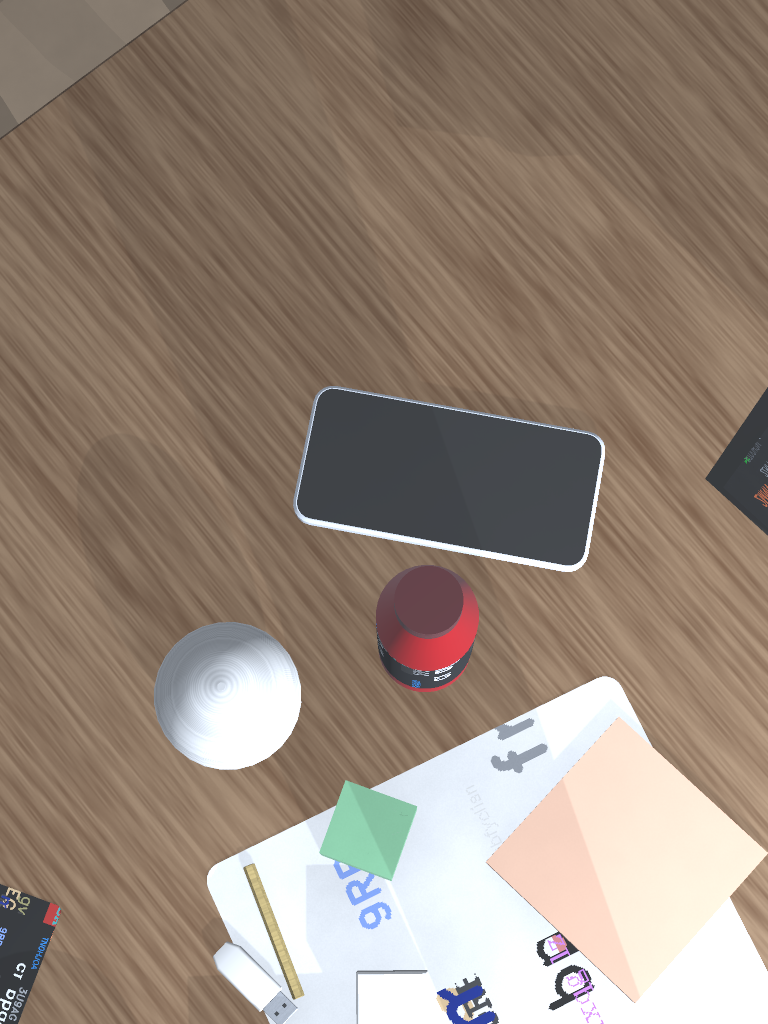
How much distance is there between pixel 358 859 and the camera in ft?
2.925

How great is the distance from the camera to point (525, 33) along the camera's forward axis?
3.349ft

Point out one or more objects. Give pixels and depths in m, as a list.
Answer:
- ball (227, 695): 0.875 m
- plug (253, 982): 0.906 m

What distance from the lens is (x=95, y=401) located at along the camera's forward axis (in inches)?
38.53

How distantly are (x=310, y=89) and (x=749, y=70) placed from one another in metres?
0.235

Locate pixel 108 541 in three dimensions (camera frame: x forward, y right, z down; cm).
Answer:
(96.3, -14.0, 1.5)

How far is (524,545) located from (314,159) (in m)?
0.237

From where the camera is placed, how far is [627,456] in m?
0.970

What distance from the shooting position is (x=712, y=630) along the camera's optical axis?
0.951 meters

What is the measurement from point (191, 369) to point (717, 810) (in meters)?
0.347

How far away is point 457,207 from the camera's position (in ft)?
3.280

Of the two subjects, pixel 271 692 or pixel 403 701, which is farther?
pixel 403 701

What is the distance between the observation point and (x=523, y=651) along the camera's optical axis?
94.9 centimetres

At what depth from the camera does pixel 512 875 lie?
0.919 m

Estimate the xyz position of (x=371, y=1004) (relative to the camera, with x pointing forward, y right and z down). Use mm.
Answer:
(880, -6, 229)

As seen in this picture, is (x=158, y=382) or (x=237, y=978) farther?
(x=158, y=382)

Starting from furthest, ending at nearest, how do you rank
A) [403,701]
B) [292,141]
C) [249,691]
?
[292,141], [403,701], [249,691]

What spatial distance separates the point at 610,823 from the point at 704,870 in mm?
50
